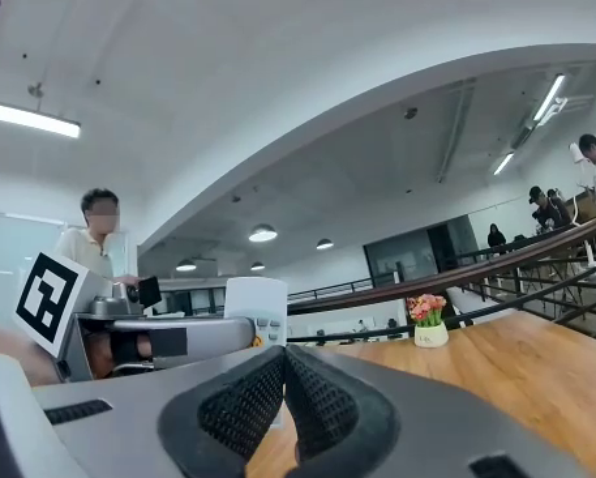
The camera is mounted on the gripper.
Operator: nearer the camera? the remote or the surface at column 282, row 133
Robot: The remote.
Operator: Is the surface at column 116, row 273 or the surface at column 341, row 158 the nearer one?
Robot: The surface at column 116, row 273.
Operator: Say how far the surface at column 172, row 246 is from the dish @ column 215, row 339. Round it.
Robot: No dish in view, so I can't say.
